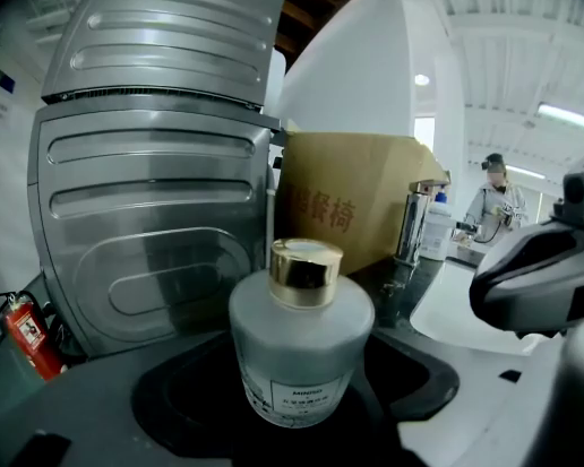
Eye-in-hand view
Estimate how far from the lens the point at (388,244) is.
Approximately 39.1 cm.
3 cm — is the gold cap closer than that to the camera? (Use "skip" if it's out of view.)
Nope.
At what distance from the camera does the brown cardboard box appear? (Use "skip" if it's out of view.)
Approximately 43.7 cm.
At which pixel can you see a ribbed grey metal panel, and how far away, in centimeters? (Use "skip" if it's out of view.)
(152,245), 27.8 cm
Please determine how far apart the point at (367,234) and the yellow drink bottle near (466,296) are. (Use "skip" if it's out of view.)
skip
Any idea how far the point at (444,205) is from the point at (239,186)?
Approximately 48.2 cm.
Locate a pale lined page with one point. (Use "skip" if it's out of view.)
skip
